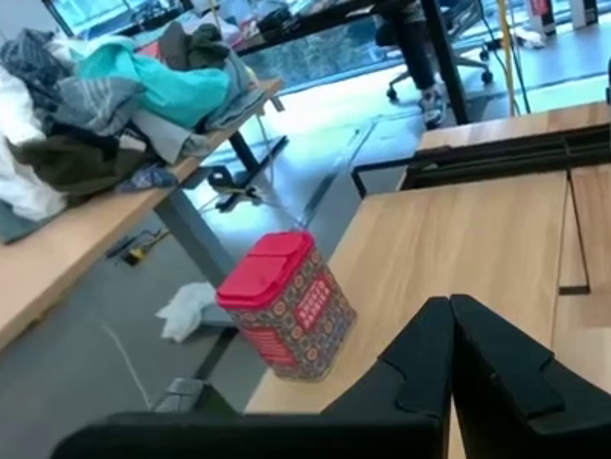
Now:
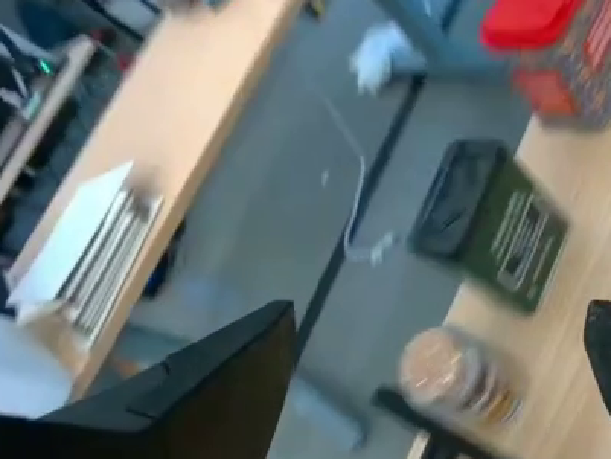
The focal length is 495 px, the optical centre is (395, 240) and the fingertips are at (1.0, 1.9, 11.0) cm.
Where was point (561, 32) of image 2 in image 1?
[272, 299]
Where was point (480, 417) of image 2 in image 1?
out of view
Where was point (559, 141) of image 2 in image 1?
[288, 384]
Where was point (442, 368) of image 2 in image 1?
out of view
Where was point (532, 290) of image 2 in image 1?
out of view
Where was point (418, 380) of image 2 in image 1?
out of view
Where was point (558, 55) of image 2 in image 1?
[272, 316]
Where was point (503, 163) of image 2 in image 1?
[208, 398]
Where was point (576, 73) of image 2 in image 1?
[289, 331]
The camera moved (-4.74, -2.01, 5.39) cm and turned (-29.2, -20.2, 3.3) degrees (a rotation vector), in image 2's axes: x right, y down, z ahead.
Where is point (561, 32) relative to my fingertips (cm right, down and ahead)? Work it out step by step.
Match in image 1: (272, 299)
Lens distortion: small
Without the rotation = (272, 299) rotated by (29.2, 20.2, -3.3) degrees = (447, 37)
Parallax in x = 447 - 561 = -114 px
Pixels from centre = 447 - 395 = 52 px
Depth = (focal length × move right - pixels from centre × move ahead) / parallax = (495 × (-4.74) - 52 × 5.39) / (-114) = (-2346.3 - 280.28) / (-114) = -2626.58 / (-114) = 23.0 cm
Right of the camera = (x - centre x) × depth / focal length = (561 - 395) × 23.0 / 495 = 7.7 cm
Down from the camera = (y - centre y) × depth / focal length = (32 - 240) × 23.0 / 495 = -9.7 cm
Offset = (right, down, depth) - fingertips = (7.7, -9.7, 23.0) - (1.0, 1.9, 11.0) = (6.7, -11.6, 12.0) cm
If I closed now, would that point be between the fingertips? no
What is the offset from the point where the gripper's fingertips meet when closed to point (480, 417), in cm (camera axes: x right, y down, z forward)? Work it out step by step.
Match in image 1: out of view, so can't triangulate
Estimated depth ≈ 24.5 cm
Right of the camera = (x - centre x) × depth / focal length = (480 - 395) × 24.5 / 495 = 4.2 cm
Down from the camera = (y - centre y) × depth / focal length = (417 - 240) × 24.5 / 495 = 8.8 cm
Offset = (right, down, depth) - fingertips = (4.2, 8.8, 24.5) - (1.0, 1.9, 11.0) = (3.2, 6.9, 13.5) cm
If I closed now, would that point be between the fingertips? no
